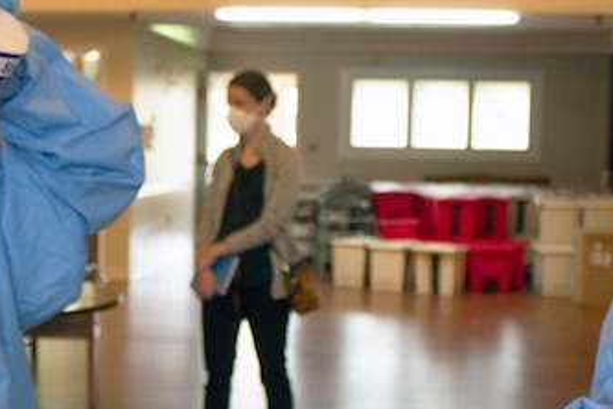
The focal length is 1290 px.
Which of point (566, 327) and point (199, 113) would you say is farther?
point (199, 113)

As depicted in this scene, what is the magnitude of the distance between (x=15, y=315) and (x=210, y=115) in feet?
41.6

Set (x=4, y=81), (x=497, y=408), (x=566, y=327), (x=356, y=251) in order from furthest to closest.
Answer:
(x=356, y=251), (x=566, y=327), (x=497, y=408), (x=4, y=81)

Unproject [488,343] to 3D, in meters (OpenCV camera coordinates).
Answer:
(1.16, 0.89, 8.32)

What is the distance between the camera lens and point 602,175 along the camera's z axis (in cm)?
1275

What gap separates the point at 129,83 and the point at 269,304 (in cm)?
661

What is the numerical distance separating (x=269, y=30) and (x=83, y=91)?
478 inches

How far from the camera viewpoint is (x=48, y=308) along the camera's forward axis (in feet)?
5.40

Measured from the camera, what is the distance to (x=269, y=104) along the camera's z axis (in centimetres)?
454

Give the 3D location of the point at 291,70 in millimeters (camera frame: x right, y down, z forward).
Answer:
(-170, -1458, 14369)

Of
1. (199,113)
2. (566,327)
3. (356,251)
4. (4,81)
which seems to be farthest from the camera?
(199,113)

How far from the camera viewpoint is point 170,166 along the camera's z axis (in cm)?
1254

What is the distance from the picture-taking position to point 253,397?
644 cm

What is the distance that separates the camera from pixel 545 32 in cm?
1293

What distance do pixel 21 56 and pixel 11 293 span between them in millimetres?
313

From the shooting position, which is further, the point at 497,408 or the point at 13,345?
the point at 497,408

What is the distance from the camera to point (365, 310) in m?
9.81

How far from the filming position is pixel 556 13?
969 cm

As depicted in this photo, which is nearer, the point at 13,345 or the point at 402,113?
the point at 13,345

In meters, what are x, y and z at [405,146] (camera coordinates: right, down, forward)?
(1.07, -0.62, 14.28)

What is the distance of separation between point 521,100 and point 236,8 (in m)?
5.18

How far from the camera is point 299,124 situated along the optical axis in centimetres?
1438

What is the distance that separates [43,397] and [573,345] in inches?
144
